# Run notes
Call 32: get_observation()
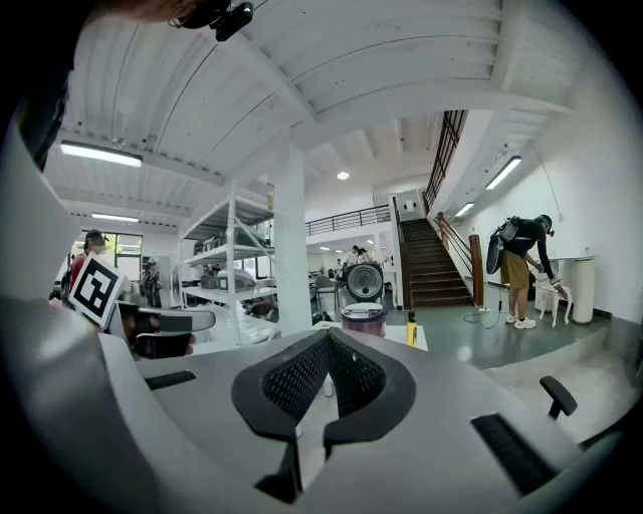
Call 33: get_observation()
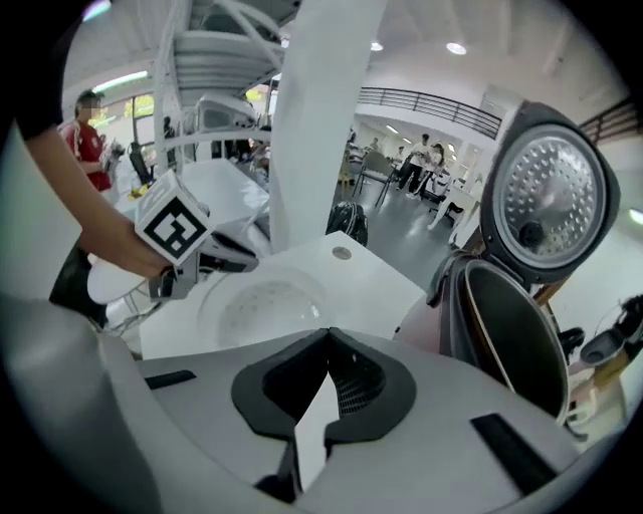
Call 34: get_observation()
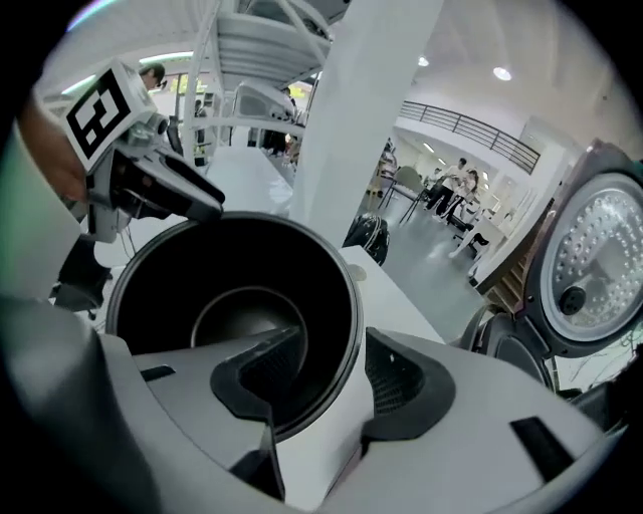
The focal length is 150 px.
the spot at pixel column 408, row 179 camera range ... 6 feet
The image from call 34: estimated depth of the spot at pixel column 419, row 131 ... 13 feet
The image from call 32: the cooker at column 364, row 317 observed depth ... 2 feet
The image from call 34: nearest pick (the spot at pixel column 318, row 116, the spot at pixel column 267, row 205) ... the spot at pixel column 318, row 116
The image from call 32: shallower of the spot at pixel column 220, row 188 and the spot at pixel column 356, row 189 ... the spot at pixel column 220, row 188
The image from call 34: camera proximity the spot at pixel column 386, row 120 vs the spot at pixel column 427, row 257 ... the spot at pixel column 386, row 120
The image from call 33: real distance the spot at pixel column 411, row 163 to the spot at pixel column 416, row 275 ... 11 feet
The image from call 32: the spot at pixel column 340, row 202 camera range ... 22 feet
